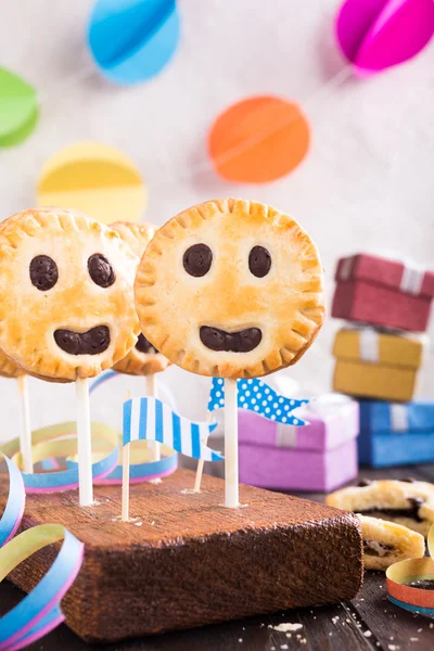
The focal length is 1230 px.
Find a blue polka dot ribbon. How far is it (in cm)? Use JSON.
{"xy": [258, 400], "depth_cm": 55.2}
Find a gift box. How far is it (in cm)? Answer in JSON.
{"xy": [301, 447], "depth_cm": 74.1}
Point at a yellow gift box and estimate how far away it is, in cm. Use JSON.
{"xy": [377, 364], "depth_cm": 87.4}
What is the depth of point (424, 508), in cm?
58.0
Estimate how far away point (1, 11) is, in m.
0.95
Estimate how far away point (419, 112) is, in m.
1.01
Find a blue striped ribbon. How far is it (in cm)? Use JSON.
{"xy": [167, 429], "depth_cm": 51.1}
